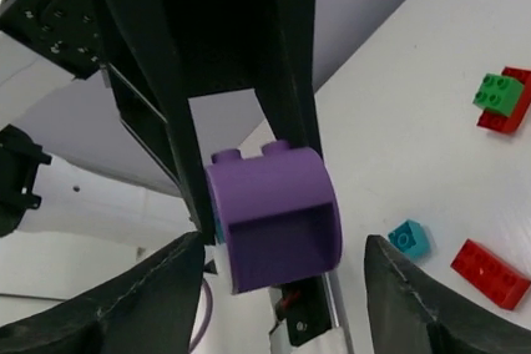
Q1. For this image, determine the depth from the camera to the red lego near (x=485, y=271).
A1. ~0.422 metres.

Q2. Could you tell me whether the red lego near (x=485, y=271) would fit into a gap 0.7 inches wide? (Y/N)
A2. N.

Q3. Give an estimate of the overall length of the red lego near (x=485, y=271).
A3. ~0.065 metres.

